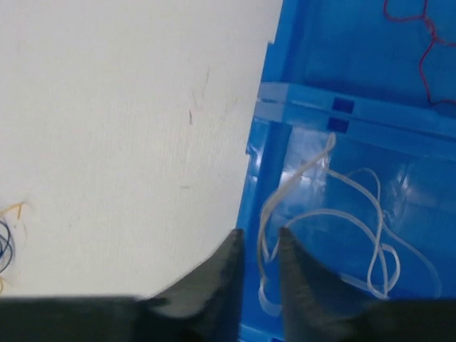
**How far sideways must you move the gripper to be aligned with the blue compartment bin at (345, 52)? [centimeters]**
right 7.2

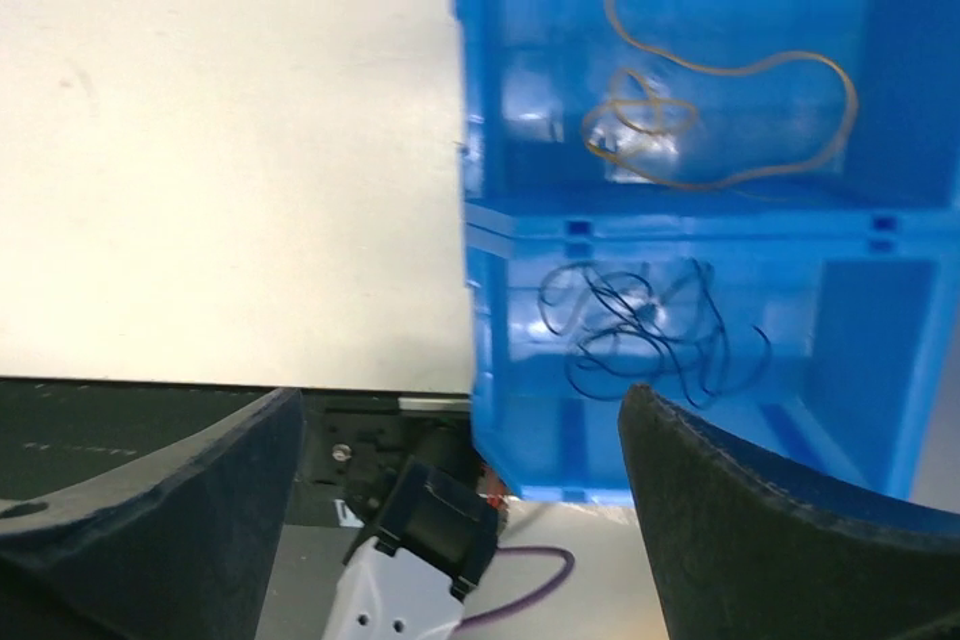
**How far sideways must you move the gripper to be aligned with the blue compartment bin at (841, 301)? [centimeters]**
right 22.6

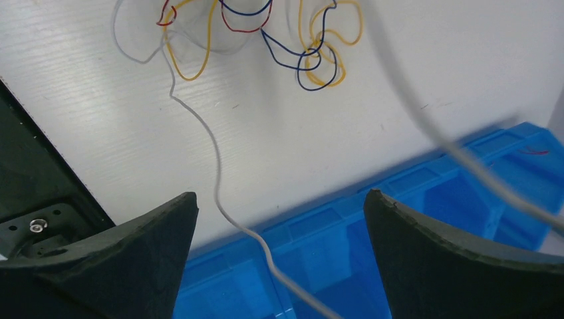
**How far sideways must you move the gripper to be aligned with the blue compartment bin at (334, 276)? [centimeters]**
right 10.3

